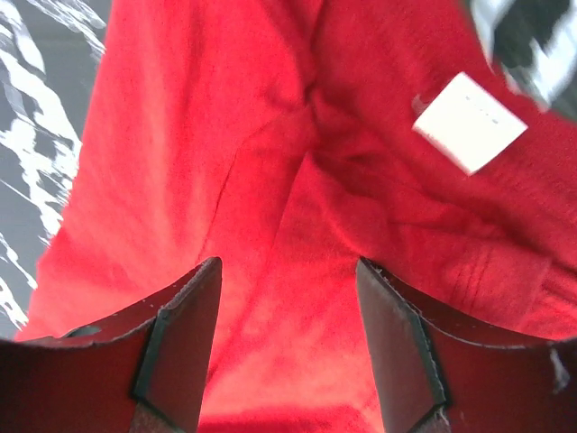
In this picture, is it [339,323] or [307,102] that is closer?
[307,102]

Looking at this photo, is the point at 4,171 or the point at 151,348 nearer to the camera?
the point at 151,348

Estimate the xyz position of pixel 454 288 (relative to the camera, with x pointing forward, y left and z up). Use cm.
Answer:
(13.4, -6.2, -2.6)

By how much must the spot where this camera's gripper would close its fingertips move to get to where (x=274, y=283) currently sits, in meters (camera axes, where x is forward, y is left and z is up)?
(0.009, 0.006, -0.009)

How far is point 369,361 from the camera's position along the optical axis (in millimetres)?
161

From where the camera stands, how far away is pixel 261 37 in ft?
0.400

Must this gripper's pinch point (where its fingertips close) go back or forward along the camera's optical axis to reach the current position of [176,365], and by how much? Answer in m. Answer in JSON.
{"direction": "back", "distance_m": 0.056}

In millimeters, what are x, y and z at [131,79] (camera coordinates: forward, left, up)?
(146, 67, 58)

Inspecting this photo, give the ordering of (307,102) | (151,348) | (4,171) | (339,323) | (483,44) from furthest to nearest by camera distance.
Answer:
(4,171) > (339,323) > (307,102) > (483,44) > (151,348)

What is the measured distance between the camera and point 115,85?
149 millimetres

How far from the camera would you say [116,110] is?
154 mm

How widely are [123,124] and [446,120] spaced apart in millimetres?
133

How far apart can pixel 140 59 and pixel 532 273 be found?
168mm

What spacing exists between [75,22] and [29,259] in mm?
163

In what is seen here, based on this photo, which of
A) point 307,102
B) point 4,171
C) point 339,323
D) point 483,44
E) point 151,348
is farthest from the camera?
point 4,171

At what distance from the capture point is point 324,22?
0.117 m

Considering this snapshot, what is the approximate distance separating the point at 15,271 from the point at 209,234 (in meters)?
0.182

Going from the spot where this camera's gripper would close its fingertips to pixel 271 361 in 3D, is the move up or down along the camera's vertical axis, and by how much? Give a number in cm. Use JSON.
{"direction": "down", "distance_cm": 5.2}

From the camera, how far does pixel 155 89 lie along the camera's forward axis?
143 mm

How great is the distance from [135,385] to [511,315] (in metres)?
0.130

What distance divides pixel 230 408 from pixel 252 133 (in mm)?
159

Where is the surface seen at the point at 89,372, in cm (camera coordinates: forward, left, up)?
(5.4, 3.1, -2.3)

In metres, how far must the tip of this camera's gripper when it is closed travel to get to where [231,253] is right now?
0.029

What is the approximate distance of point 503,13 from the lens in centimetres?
10.3

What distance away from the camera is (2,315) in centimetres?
28.0

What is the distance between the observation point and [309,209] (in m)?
0.139

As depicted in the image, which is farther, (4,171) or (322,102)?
(4,171)
